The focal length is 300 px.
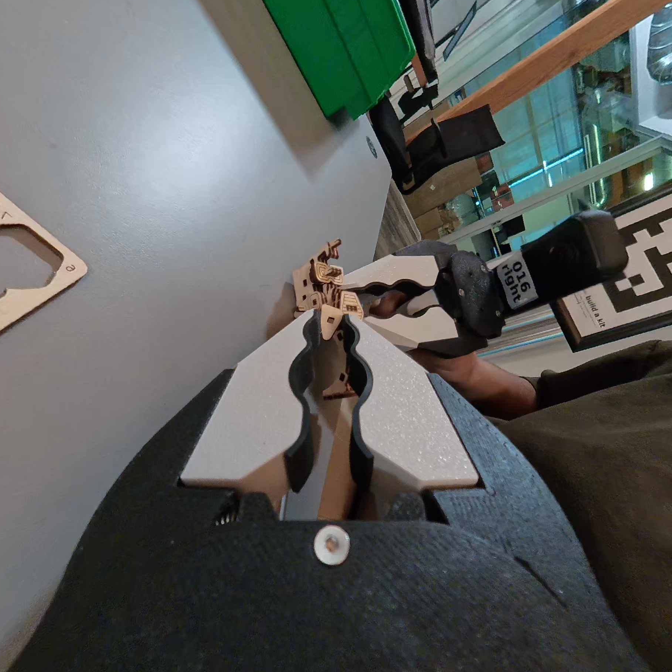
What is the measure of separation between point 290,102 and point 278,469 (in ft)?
1.07

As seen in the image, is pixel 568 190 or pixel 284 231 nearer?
pixel 284 231

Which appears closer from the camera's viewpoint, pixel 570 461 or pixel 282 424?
pixel 282 424

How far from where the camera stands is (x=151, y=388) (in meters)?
0.11

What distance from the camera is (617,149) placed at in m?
3.77

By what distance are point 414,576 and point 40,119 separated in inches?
6.64

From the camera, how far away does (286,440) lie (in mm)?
72

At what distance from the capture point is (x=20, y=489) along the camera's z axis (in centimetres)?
7.3

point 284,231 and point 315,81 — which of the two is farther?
point 315,81

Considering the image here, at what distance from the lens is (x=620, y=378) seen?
1.009 feet

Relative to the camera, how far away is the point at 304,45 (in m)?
0.31

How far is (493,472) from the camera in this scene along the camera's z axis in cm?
6.5

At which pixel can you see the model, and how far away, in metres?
[320, 283], 0.171 metres

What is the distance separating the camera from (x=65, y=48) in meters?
0.12

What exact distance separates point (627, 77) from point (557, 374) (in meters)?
5.38

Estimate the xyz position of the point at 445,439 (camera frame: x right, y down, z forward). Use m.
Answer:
(0.027, 0.026, 0.072)

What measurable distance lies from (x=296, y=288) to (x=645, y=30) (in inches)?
181.17

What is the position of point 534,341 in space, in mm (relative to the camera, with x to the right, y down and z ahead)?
(1811, 59, 2706)

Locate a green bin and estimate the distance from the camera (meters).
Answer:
(339, 46), 0.299 meters
